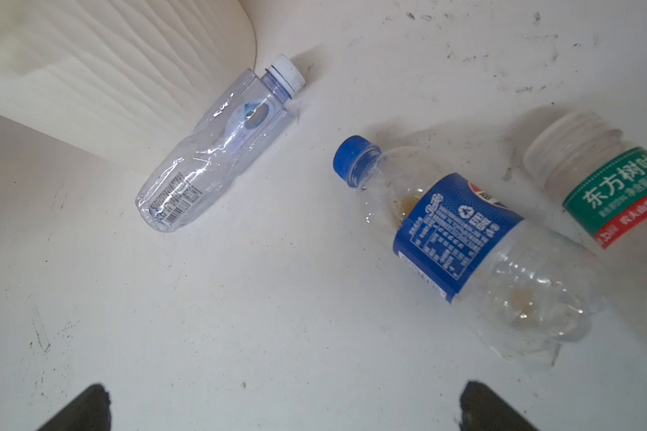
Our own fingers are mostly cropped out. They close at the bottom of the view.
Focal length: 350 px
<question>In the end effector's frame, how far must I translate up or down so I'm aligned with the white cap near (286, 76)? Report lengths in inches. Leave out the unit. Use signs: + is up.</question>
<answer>+1.8</answer>
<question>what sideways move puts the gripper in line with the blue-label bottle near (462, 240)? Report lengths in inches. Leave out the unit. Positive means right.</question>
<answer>+3.5</answer>
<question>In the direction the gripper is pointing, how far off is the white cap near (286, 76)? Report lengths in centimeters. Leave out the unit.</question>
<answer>24.9</answer>
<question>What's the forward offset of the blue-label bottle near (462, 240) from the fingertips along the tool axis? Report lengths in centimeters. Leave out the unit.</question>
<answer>8.8</answer>
